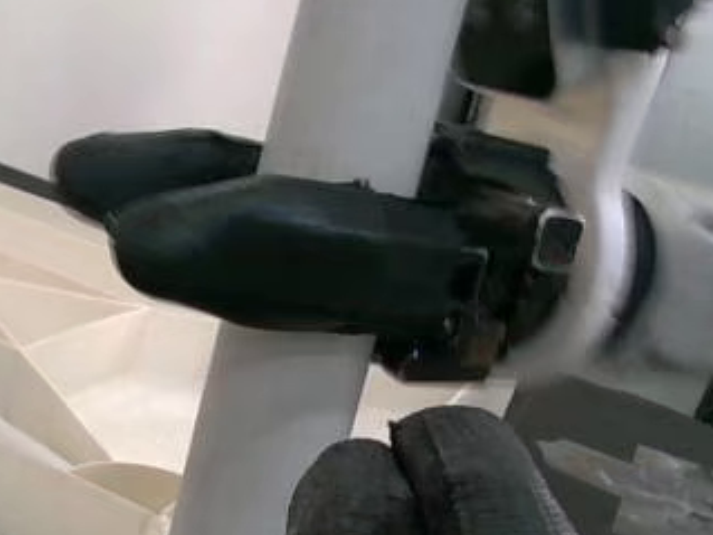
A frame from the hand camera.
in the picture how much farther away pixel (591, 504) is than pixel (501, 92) ~9.7 inches.
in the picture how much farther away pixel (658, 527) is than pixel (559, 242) ~10.0 inches.
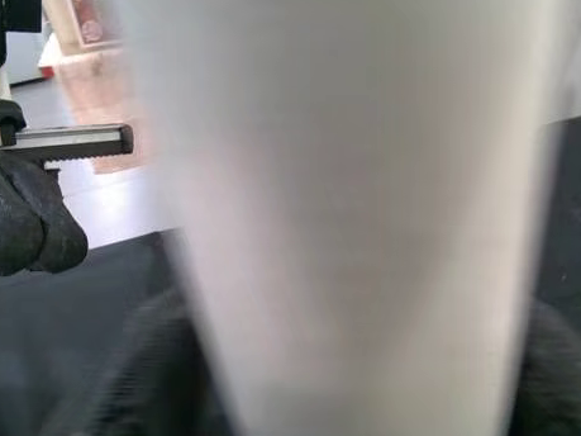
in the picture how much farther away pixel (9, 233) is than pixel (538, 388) ~2.8 inches.
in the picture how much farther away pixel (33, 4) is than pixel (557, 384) ~5.1 inches.
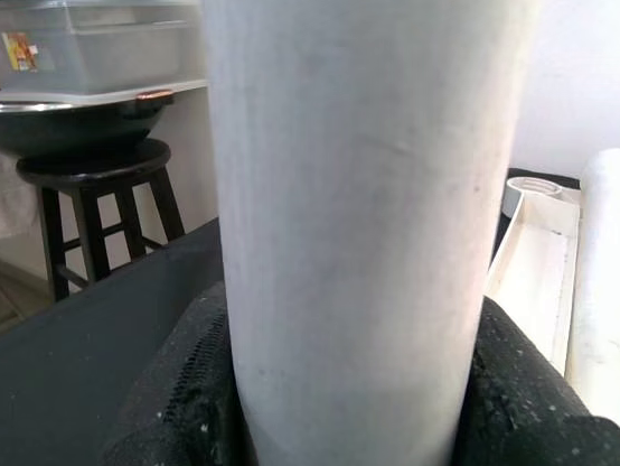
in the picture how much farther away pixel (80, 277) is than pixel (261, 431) ~31.1 inches.
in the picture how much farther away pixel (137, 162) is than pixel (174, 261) ~14.2 inches.
